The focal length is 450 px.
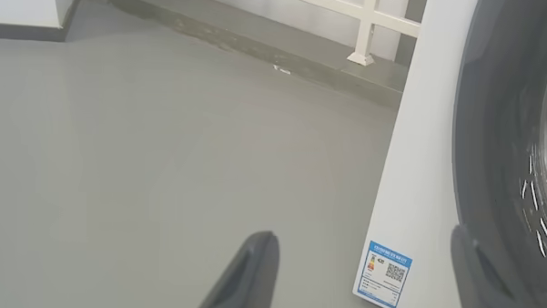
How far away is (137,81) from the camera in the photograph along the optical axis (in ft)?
3.999

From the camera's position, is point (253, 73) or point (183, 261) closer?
point (183, 261)

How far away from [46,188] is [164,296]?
322mm

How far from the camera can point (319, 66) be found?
125.2cm

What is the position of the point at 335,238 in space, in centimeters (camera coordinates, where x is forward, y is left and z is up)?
(79.1, -10.9, -14.9)

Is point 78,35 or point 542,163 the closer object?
point 542,163

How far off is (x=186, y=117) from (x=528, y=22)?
833 mm

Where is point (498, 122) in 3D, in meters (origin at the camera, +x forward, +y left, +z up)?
(0.414, -0.222, 0.032)

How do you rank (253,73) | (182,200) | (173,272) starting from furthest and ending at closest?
(253,73) → (182,200) → (173,272)

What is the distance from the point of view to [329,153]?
1.016m

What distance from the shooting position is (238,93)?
1211 millimetres

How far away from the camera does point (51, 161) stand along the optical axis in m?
0.920

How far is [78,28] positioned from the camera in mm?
1467

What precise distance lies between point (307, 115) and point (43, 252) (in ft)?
2.092

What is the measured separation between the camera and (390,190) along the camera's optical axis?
0.545 m

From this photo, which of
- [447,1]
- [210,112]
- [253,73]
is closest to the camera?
[447,1]

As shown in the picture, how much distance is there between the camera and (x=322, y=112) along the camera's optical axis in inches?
46.13

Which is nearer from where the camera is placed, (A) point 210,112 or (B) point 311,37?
(A) point 210,112

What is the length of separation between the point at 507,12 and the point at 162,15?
49.82 inches

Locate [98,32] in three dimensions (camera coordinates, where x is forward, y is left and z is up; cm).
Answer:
(146.2, 50.1, 35.8)

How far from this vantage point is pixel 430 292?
58.2 centimetres

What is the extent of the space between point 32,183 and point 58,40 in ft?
2.003

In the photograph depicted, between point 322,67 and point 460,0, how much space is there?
0.847 metres
